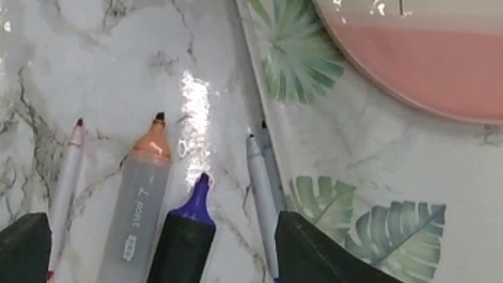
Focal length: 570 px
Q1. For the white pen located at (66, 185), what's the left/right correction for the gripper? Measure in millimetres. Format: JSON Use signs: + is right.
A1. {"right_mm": -56}

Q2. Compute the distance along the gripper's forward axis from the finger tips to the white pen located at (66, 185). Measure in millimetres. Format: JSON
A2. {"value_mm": 103}

